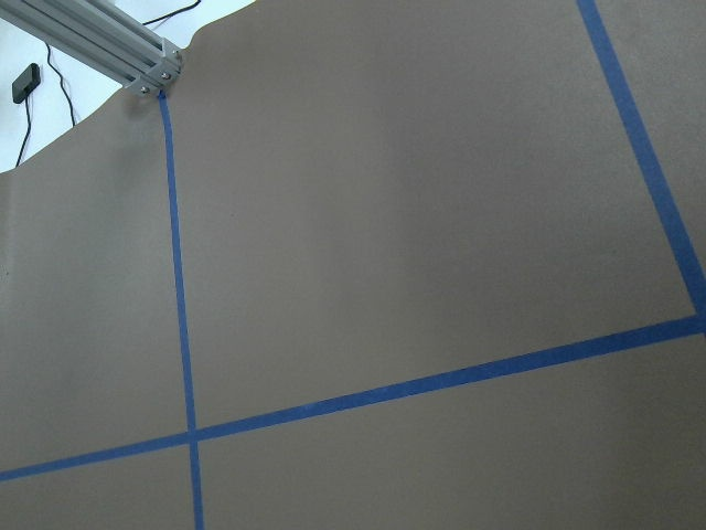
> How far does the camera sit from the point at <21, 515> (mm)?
Estimated at 550 mm.
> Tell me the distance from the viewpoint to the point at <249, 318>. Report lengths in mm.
Estimated at 438 mm.
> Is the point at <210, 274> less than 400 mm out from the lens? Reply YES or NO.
NO.
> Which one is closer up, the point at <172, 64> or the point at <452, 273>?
Closer: the point at <452, 273>
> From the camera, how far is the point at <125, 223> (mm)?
Somewhere near 551 mm.
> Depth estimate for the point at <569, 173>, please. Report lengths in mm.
327 mm.
